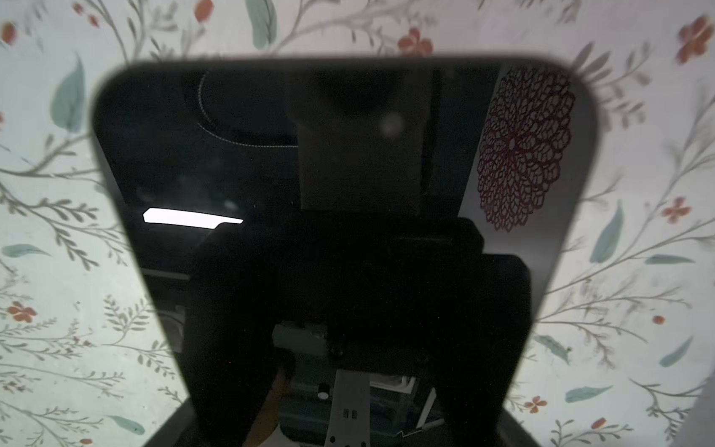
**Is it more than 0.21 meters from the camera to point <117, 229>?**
nope

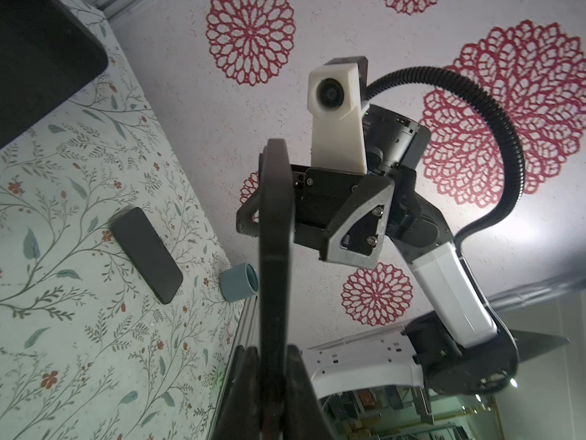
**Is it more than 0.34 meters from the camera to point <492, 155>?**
yep

